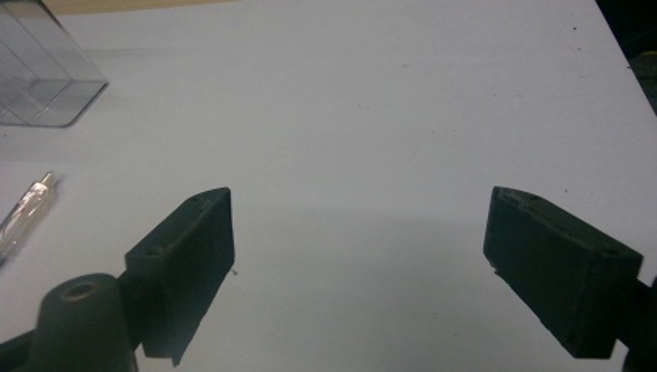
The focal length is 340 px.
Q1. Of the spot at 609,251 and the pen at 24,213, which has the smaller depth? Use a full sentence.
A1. The spot at 609,251 and the pen at 24,213 differ in depth, and the closer of them is the spot at 609,251.

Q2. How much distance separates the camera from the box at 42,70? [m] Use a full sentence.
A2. From the lens, the box at 42,70 is about 0.206 m away.

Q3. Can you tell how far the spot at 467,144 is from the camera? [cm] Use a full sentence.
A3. The spot at 467,144 has a depth from the camera of 19.2 cm.

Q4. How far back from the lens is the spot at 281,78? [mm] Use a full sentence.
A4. The spot at 281,78 lies at roughly 258 mm from the camera.

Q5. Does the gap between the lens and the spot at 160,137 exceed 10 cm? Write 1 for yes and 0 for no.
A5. 1

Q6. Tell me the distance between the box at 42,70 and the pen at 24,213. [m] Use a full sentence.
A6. From the box at 42,70 to the pen at 24,213 it is 0.092 m.

